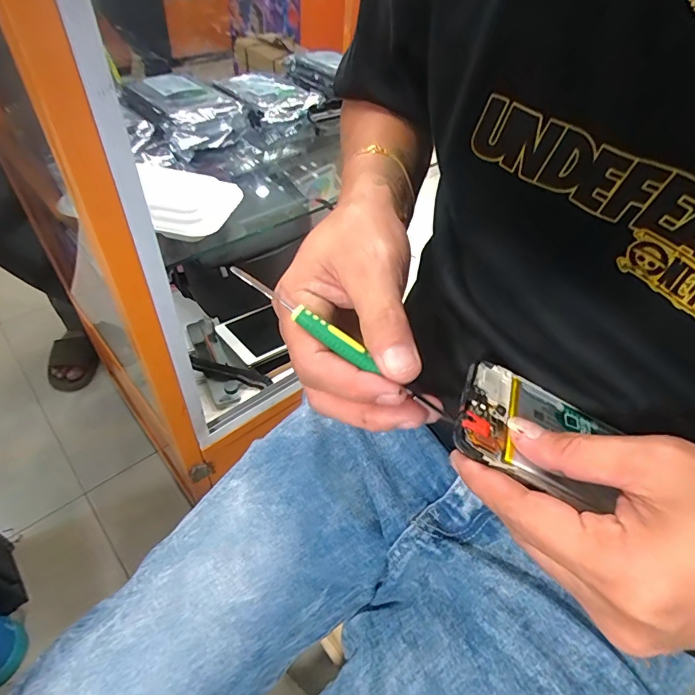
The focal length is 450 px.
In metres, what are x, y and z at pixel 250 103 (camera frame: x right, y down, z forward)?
(-0.148, -0.374, 0.683)

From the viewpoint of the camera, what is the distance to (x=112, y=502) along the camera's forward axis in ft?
2.917

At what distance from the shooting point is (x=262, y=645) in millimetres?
308

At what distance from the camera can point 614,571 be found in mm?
149

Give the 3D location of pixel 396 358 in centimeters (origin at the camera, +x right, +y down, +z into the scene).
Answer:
(2.1, 0.5, 19.5)

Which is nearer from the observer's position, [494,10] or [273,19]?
[494,10]

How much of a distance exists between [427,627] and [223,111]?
2.195ft

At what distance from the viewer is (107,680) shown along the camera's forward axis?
276 millimetres

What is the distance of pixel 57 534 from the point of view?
84.0cm

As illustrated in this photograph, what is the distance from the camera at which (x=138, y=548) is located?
84.7 centimetres

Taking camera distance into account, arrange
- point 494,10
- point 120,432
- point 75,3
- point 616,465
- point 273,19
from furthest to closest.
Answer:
point 273,19
point 120,432
point 75,3
point 494,10
point 616,465

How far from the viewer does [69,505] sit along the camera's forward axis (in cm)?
87.2

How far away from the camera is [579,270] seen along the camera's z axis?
0.776 feet

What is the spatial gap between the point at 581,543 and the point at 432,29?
0.858 ft

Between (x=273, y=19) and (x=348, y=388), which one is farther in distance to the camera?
(x=273, y=19)

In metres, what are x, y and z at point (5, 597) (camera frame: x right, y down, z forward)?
(-0.557, 0.406, 0.725)

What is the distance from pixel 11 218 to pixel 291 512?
825 millimetres

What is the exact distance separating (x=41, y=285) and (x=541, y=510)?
104.6 centimetres

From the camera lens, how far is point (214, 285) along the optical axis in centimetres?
78.3

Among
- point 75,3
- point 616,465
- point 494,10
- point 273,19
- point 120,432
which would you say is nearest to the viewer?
point 616,465

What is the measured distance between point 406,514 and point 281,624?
11.9cm

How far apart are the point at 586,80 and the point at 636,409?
6.27 inches

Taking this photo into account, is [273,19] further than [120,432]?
Yes
